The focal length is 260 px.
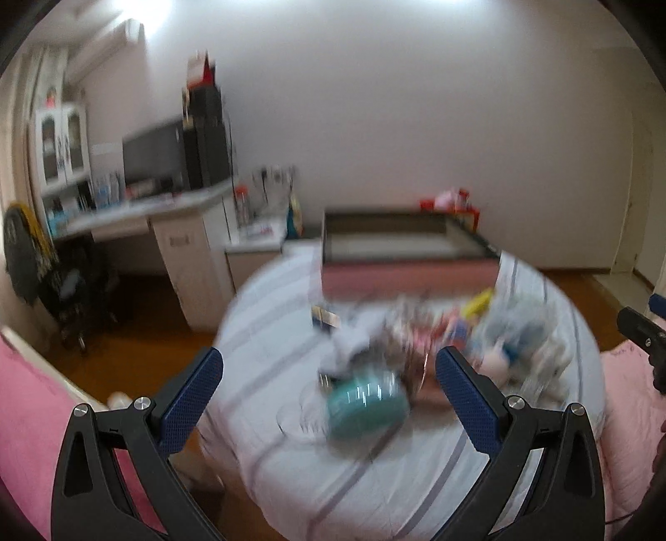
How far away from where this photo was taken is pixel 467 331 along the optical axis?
0.750 ft

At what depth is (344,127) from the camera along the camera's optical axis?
129.1cm

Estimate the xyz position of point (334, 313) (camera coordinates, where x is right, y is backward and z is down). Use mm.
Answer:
(10, -328, 50)

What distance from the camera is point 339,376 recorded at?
232mm

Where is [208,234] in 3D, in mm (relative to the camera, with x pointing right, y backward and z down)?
(-543, -1083, -182)

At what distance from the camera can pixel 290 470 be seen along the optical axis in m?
0.153

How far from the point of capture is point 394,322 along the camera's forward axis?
0.274 meters

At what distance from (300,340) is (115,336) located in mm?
1732

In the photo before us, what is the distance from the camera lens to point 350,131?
4.272 ft

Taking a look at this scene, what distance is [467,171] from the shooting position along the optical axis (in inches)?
53.85

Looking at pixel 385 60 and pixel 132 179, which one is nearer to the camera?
pixel 385 60

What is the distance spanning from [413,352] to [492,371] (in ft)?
0.282

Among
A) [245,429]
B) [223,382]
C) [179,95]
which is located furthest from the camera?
[179,95]

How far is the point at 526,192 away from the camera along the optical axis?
1383 millimetres

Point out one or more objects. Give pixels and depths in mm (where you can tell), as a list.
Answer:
- teal round case (366, 406): 167 mm
- striped white cloth (270, 340): 284 mm
- pink-sided open box (408, 252)

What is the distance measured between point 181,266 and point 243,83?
1113mm

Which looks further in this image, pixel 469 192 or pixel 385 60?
pixel 469 192

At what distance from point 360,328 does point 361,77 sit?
4.858ft
